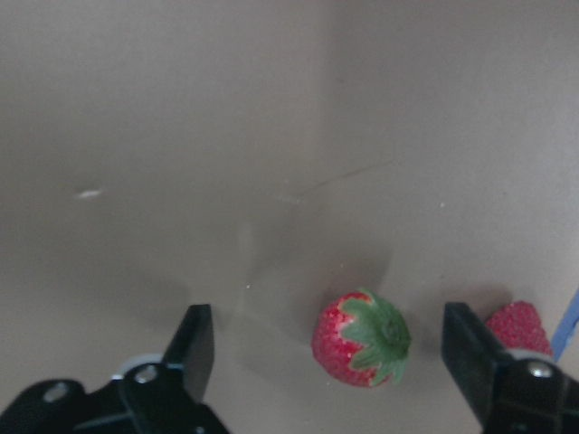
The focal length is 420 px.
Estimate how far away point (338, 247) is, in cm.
14.5
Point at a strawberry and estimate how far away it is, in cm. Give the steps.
Pixel: (360, 341)
Edge pixels: (317, 324), (407, 352)
Size in pixels = √((407 - 317)² + (352 - 324)²) = 94 px
Actual size ≈ 3.0 cm
Depth = focal length · actual size / size in pixels = 420 · 3.0 / 94 = 13.4 cm
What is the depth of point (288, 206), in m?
0.135
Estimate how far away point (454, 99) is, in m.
0.127
